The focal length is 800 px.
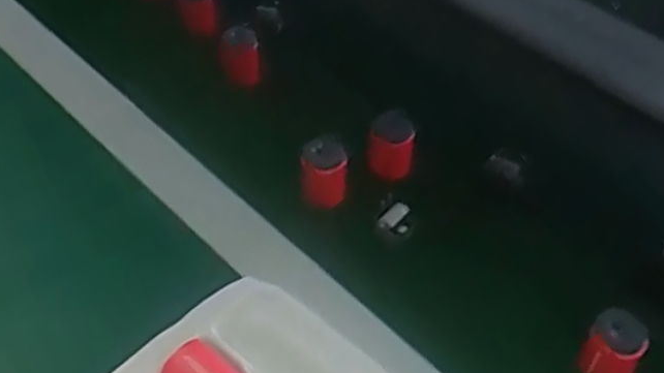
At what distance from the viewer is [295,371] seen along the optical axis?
449 millimetres

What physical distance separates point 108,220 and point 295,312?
0.220m

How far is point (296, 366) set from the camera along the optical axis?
1.478ft

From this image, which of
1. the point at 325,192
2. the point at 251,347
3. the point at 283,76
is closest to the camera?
the point at 251,347

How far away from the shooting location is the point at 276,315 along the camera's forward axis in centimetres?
46.8

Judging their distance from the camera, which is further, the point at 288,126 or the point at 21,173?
the point at 288,126

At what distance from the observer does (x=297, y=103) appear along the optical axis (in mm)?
710

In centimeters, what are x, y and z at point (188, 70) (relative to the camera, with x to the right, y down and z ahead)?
(-13.1, -10.6, 72.5)

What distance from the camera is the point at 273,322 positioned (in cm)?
46.5

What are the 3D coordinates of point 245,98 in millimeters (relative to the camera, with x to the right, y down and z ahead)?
(-76, -77, 700)

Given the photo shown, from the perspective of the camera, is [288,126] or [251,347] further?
[288,126]

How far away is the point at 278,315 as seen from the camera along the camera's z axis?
1.537 ft

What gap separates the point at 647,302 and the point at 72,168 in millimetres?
417

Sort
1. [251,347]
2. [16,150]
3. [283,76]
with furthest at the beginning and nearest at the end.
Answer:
[283,76] → [16,150] → [251,347]

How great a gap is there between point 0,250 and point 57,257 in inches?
1.66

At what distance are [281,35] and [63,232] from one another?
0.823ft

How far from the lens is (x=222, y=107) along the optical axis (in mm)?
704

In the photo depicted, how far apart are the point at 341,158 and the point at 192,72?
9.29 inches

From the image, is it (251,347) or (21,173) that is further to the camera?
(21,173)

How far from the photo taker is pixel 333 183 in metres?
0.542

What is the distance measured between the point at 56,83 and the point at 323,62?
26.3 centimetres

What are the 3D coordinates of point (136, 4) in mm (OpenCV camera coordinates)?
(-185, -172, 749)

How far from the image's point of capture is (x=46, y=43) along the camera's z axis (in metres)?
0.752
